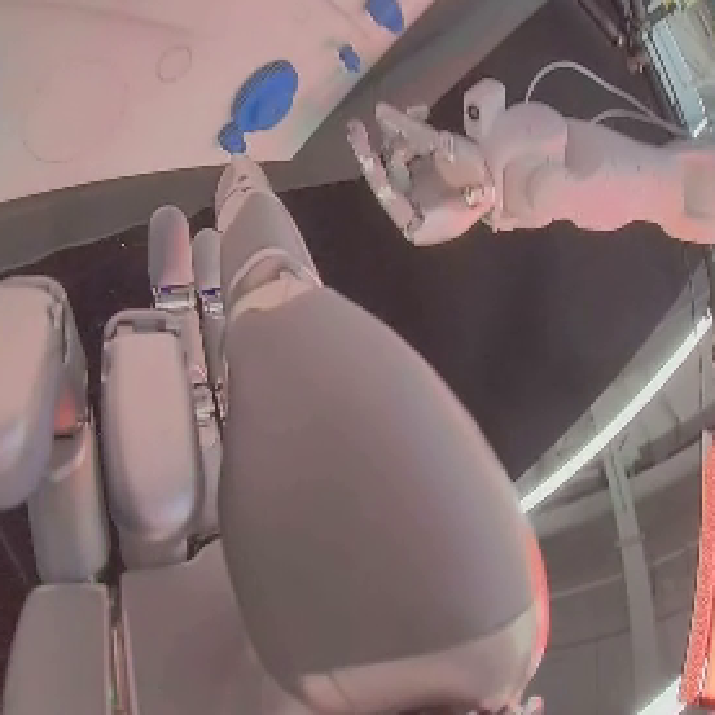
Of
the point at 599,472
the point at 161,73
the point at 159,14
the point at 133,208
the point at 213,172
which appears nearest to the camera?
the point at 159,14

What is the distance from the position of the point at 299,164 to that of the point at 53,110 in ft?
1.243

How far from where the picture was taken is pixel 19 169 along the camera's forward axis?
12.3cm

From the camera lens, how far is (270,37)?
19.6 centimetres

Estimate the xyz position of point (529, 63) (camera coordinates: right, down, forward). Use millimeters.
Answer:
(367, -457, 565)

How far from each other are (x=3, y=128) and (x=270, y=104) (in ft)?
0.631

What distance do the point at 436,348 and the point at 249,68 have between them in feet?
3.020

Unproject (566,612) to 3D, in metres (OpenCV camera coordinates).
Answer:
(1.607, 1.537, 2.181)

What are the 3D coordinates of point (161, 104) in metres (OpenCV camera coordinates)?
(-0.124, -0.132, 0.178)

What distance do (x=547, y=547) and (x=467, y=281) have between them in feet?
8.306

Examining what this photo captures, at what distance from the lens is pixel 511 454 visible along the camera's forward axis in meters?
1.139

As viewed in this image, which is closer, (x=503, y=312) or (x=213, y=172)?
(x=213, y=172)

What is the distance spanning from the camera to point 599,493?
253.9cm

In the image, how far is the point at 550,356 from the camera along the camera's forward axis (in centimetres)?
102.2

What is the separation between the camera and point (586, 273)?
92.4 centimetres

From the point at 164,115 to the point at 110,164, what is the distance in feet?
0.158

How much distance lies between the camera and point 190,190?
0.995ft

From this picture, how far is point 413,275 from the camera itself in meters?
0.999

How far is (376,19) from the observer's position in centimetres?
22.3

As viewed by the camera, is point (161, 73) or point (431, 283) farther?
point (431, 283)

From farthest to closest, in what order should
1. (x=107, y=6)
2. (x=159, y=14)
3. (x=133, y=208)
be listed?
(x=133, y=208) → (x=159, y=14) → (x=107, y=6)

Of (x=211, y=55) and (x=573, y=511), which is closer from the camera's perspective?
(x=211, y=55)
